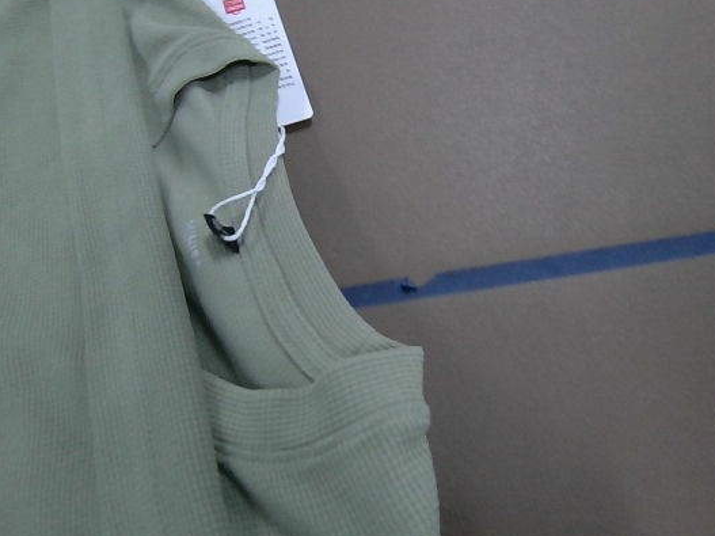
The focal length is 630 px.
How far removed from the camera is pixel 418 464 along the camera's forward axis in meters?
0.170

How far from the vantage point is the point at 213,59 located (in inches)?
11.02

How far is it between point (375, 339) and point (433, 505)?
6.5 centimetres

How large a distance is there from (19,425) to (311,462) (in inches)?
4.73

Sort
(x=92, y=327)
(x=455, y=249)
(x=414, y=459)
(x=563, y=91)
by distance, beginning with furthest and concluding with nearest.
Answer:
(x=563, y=91) → (x=455, y=249) → (x=92, y=327) → (x=414, y=459)

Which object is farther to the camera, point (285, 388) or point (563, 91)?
point (563, 91)

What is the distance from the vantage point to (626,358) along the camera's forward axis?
0.234 metres

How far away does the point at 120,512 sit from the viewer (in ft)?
0.674

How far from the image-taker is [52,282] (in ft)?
0.852

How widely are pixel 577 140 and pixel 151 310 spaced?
19.1 centimetres

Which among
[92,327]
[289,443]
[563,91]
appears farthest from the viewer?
[563,91]

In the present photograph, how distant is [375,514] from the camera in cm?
17.1

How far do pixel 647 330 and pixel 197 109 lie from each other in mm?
205

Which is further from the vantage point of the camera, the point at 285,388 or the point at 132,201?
the point at 132,201

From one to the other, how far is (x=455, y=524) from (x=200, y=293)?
4.88 inches

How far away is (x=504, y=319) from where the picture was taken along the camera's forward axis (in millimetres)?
242

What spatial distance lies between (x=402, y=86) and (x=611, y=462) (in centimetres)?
18.5

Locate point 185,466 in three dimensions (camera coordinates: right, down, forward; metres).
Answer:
(-0.055, 0.064, 0.204)

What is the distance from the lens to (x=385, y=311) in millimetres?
248

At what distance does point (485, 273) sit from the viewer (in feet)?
0.825

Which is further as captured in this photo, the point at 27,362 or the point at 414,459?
the point at 27,362

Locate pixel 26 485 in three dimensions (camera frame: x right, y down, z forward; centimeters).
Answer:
(-11.8, 7.7, 22.5)

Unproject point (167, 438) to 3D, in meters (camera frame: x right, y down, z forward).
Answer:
(-0.063, 0.056, 0.209)
